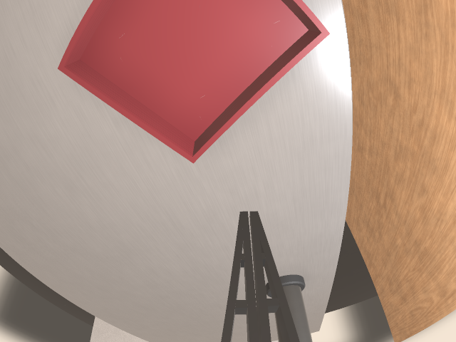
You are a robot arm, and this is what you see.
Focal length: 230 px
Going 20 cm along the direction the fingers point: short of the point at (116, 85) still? no
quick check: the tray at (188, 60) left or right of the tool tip left
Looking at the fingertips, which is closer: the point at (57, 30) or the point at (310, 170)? the point at (310, 170)
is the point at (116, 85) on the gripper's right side no
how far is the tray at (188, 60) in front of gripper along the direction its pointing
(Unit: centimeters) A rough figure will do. roughly 13 cm
